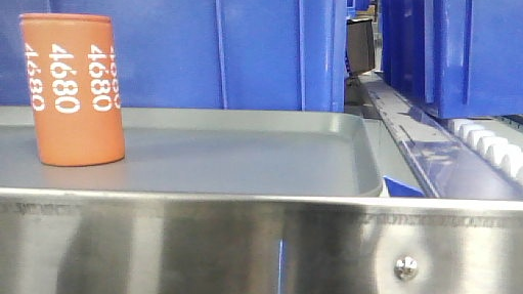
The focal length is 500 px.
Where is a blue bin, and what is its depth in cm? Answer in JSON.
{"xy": [489, 40], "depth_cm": 54.9}
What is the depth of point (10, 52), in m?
0.426
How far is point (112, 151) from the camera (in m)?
0.302
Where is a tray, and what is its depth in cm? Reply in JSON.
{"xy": [194, 151], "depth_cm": 34.8}
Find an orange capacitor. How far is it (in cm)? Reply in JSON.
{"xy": [69, 47], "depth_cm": 27.3}
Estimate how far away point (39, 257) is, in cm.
19.5
